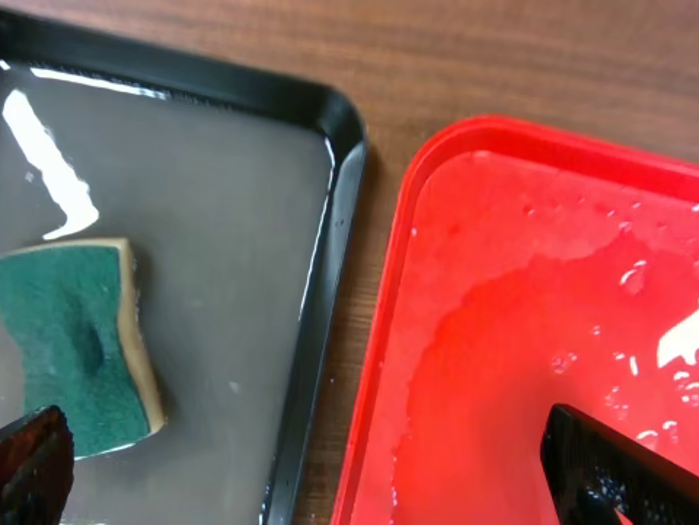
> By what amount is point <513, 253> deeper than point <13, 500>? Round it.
approx. 7 inches
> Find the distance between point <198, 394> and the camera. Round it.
approx. 9 inches
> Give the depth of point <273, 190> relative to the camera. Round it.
approx. 9 inches
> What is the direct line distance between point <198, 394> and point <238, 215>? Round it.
approx. 4 inches
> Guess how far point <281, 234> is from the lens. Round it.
approx. 9 inches
